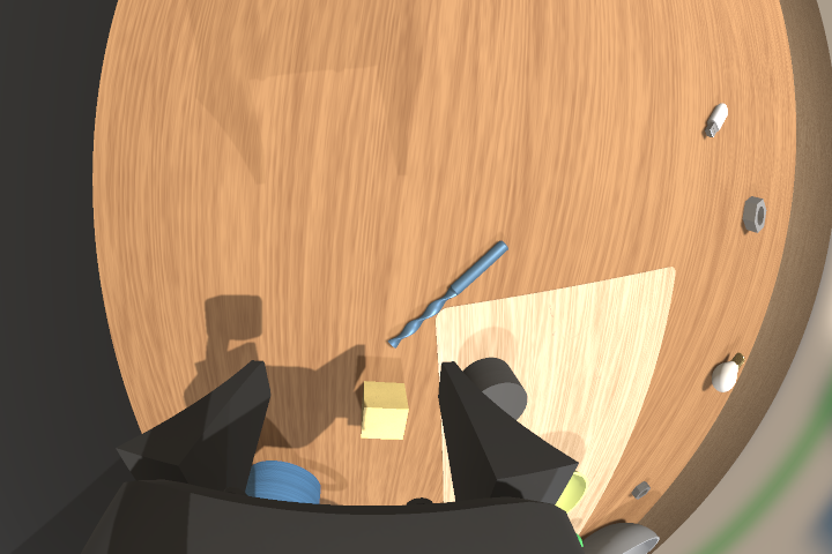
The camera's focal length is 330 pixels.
Please give the three-axis offset from the jaws to the bulb. A rough figure will do. Right by 42 cm / down by 10 cm / forward by 7 cm.
Please give the three-axis offset from the jaws to the nut near 750,214. A rough figure will do. Right by 39 cm / up by 8 cm / forward by 9 cm.
Please give the three-axis offset from the jaws to the plug. A rough figure will do. Right by 29 cm / up by 15 cm / forward by 8 cm.
